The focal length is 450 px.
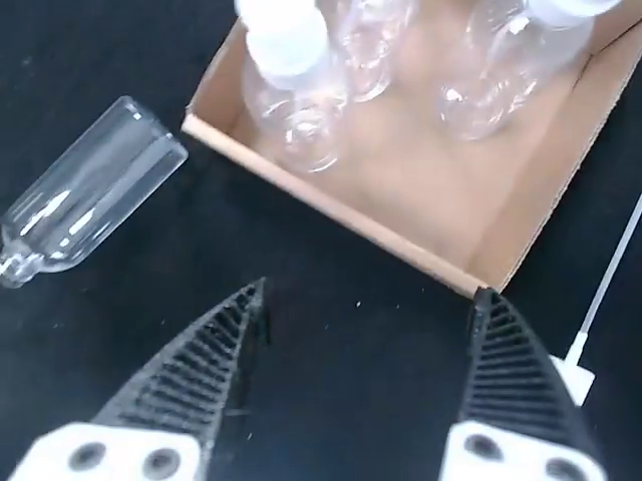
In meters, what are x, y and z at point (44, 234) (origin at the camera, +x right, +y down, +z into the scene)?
(-0.139, -0.001, 0.235)

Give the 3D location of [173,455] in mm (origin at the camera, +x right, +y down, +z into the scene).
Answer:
(-23, 36, 75)

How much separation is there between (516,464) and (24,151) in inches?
11.35

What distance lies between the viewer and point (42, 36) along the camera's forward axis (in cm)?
26.5

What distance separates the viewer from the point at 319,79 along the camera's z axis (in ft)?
0.517

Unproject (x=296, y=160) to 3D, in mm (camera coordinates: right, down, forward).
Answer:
(-10, -38, 229)

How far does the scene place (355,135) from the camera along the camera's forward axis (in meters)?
0.246

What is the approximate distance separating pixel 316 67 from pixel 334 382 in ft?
0.535

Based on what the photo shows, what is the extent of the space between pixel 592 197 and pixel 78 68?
0.290 m

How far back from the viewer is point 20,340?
10.21 inches

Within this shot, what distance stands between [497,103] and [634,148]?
0.243 feet

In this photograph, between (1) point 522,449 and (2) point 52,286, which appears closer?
(1) point 522,449

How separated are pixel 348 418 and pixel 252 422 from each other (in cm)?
5.2

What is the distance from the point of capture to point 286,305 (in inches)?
9.70

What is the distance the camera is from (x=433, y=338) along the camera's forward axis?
240 millimetres

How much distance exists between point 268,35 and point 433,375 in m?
0.186

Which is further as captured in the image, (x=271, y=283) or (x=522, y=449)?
(x=271, y=283)

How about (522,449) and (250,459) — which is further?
(250,459)

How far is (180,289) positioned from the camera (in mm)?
252

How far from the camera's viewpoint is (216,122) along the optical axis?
0.230 metres

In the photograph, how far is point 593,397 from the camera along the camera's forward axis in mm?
233
